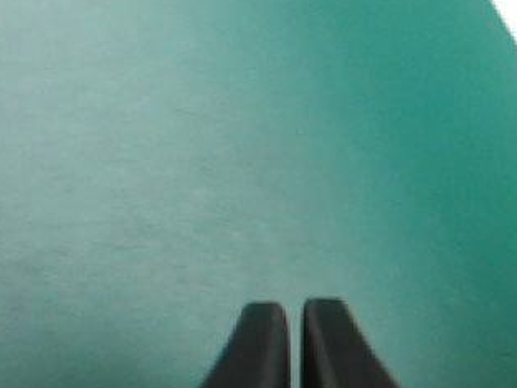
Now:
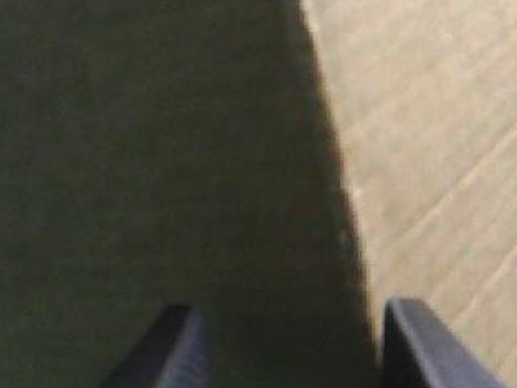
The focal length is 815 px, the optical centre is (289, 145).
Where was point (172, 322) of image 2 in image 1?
on the gripper
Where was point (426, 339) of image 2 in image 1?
on the gripper
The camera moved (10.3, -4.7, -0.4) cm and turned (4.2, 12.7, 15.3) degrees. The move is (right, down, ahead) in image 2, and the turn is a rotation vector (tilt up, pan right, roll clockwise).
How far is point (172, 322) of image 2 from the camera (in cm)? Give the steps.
Same point in image 1: it moves with the camera, so can't triangulate
Depth by eye ≈ 10.7 cm
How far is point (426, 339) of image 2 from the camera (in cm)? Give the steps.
Same point in image 1: it moves with the camera, so can't triangulate
Depth by eye ≈ 10.1 cm
